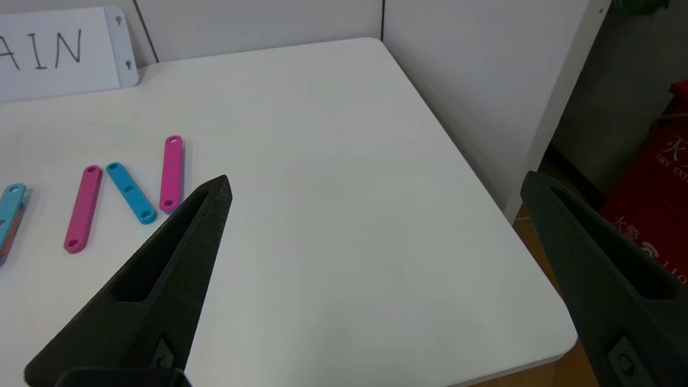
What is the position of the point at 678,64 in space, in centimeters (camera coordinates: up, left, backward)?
(33.4, -86.7, -97.7)

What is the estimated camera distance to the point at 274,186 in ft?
1.381

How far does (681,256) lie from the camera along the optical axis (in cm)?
90.7

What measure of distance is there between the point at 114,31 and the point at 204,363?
0.532 metres

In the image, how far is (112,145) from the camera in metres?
0.484

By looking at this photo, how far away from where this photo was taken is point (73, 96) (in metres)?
0.575

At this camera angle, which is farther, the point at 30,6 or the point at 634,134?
the point at 634,134

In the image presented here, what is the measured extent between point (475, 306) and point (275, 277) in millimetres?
173

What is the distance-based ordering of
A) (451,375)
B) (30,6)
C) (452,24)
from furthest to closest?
1. (30,6)
2. (452,24)
3. (451,375)

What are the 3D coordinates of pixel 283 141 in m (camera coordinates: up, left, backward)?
(0.066, 0.076, -0.481)

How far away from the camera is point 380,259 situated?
1.144 feet

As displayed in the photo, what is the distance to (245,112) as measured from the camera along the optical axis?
1.746 ft

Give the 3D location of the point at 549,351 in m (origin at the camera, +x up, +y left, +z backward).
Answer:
(-0.121, -0.157, -0.284)

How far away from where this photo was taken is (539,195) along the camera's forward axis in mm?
112

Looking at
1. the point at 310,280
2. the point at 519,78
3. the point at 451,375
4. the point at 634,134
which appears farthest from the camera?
the point at 634,134

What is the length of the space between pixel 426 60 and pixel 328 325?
1.494ft

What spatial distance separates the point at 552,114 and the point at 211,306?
0.391m

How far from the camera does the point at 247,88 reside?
58.0 centimetres

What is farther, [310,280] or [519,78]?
[519,78]

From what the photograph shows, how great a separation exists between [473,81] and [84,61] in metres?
0.568

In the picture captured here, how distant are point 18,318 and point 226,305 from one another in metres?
0.174

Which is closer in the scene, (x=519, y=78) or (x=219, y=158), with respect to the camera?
(x=519, y=78)

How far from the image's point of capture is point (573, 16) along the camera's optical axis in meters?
0.339
